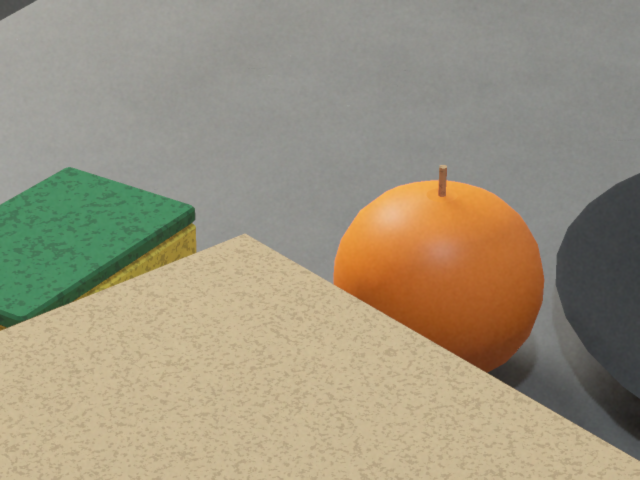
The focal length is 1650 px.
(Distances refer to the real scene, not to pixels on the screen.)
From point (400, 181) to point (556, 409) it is 16.9 cm.
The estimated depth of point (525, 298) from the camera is 52.0 cm.
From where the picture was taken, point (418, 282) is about 50.9 cm away.
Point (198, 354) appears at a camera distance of 47.8 cm.
